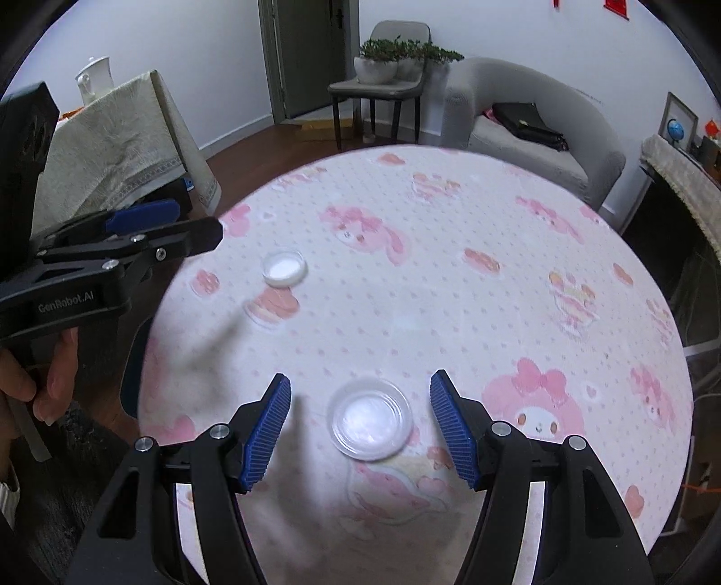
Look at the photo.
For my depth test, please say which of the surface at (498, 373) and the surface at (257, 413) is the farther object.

surface at (498, 373)

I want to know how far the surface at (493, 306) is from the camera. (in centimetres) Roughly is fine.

16

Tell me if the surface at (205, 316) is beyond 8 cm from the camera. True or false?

true

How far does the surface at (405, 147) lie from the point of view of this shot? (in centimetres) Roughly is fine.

30

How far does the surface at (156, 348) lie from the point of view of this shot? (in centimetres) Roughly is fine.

15

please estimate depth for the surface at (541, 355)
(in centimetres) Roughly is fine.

14

